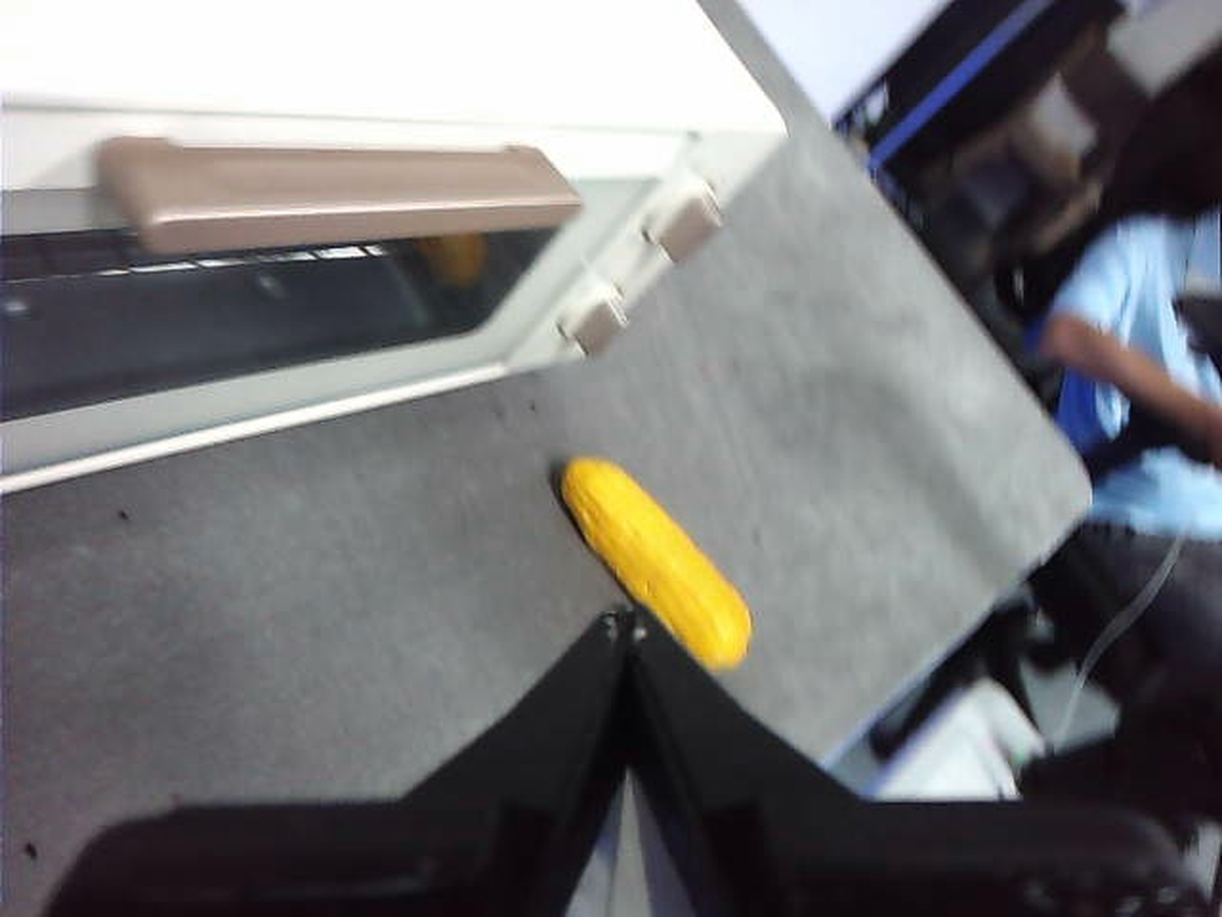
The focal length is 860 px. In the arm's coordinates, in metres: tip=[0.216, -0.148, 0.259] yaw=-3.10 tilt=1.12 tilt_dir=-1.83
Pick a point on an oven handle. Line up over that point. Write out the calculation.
Oven handle: pixel (193, 199)
Where the gripper would land: below the image
Gap right in the image ≈ -0.082 m
Gap up in the image ≈ 0.113 m
Image right, in the arm's axes = (cos(yaw), sin(yaw)) = (cos(-3.10), sin(-3.10)) = (-0.999, -0.042)
Image up, in the arm's axes = (-sin(yaw), cos(yaw)) = (0.042, -0.999)
Move = gap right × image right + gap up × image up = -0.082 × (-0.999, -0.042) + 0.113 × (0.042, -0.999) = (0.087, -0.109) m
Goal = tip + move = (0.216, -0.148) + (0.087, -0.109) = (0.303, -0.257) m
Distance to move = √(0.087² + (-0.109)²) = 0.139 m
Lined up already (within 0.02 m)? 0.139 ≥ 0.02, so no
